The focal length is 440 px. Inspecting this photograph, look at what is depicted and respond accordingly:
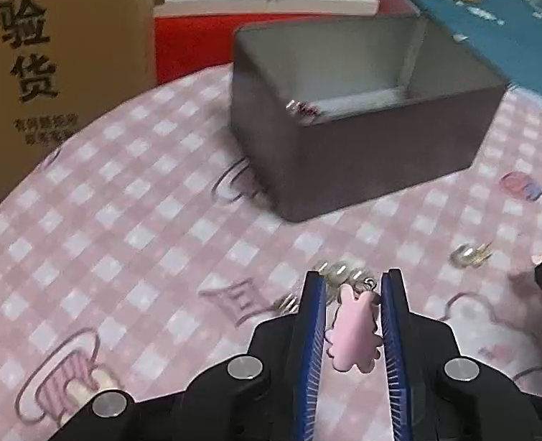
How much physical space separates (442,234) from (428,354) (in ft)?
0.552

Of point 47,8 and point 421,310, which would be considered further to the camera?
point 47,8

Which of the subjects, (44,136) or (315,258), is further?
(44,136)

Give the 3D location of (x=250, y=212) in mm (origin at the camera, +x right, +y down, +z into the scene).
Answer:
(-11, -4, 241)

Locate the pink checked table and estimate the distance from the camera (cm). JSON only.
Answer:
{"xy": [125, 224], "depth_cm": 22.9}

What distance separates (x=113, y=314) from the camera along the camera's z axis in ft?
0.641

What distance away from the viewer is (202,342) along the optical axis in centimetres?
19.1

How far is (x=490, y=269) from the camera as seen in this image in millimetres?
222

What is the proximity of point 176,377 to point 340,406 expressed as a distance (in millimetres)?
70

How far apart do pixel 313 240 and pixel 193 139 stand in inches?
4.05

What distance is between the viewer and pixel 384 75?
1.020 ft

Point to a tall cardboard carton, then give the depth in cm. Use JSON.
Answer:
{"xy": [47, 1], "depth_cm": 65.7}

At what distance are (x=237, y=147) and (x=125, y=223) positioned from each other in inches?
3.38

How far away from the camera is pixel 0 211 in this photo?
22.6 centimetres

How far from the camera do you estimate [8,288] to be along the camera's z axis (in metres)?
0.197

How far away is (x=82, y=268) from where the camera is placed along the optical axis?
20.9cm

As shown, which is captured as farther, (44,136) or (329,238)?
(44,136)

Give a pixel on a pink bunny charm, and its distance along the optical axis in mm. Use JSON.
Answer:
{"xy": [354, 332], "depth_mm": 124}

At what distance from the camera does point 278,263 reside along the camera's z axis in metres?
0.220

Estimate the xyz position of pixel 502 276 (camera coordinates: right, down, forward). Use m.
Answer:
(0.125, 0.033, 0.219)

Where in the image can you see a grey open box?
(355, 109)
